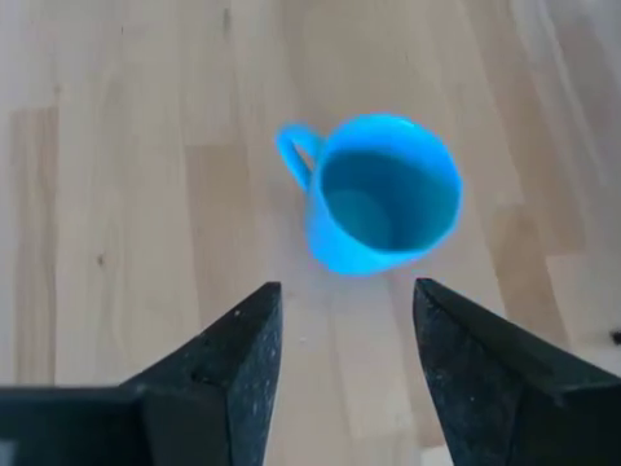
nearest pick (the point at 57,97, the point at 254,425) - the point at 254,425
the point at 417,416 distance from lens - 0.300 m
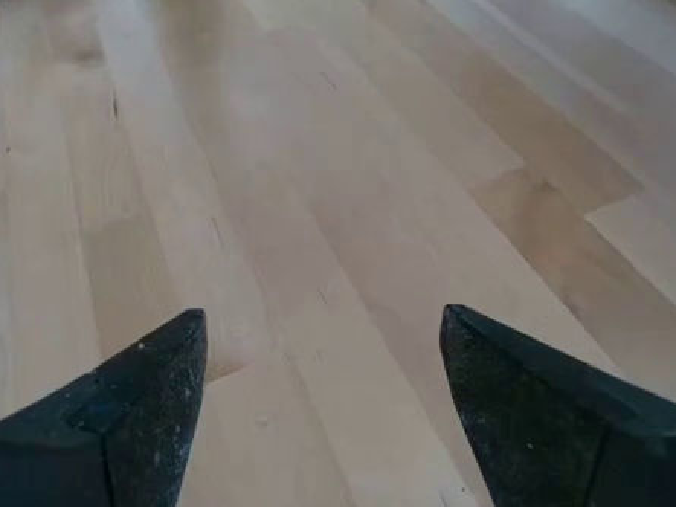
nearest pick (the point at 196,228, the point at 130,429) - the point at 130,429
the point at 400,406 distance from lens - 0.241 m
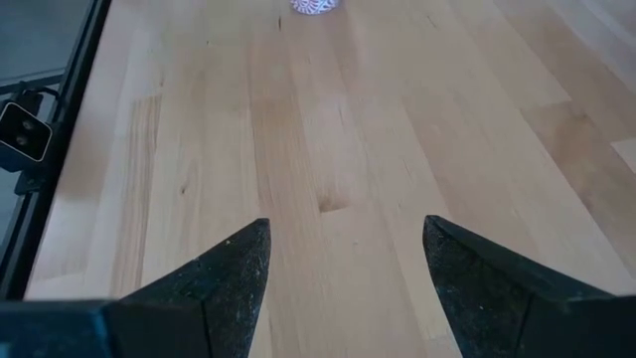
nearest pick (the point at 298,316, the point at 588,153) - the point at 298,316
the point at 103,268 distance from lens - 0.250 m
